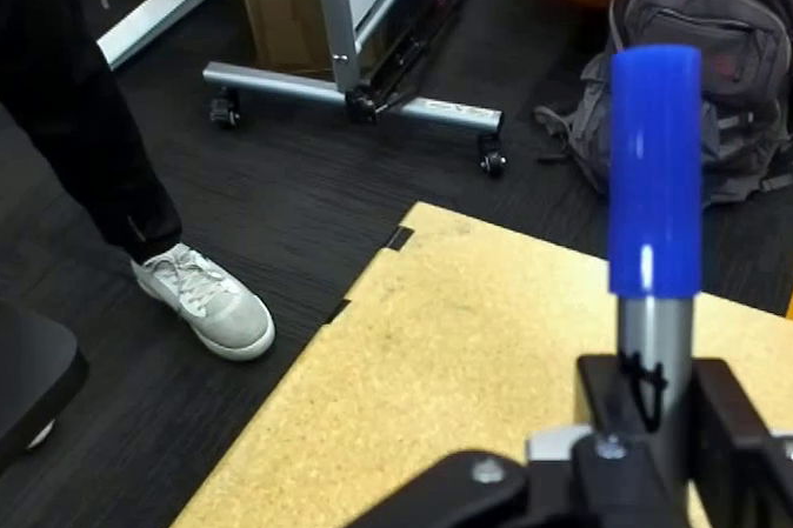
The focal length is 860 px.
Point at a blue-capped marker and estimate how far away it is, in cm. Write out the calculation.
Position in the image: (658, 71)
Opposite edges: (610, 270), (700, 270)
Apparent size = 700 - 610 = 90 px
Actual size ≈ 1.7 cm
Depth = focal length * actual size / apparent size = 860 * 1.7 / 90 = 16.2 cm
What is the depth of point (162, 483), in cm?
126.3
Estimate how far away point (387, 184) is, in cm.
166.7
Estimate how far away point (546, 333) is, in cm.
45.3
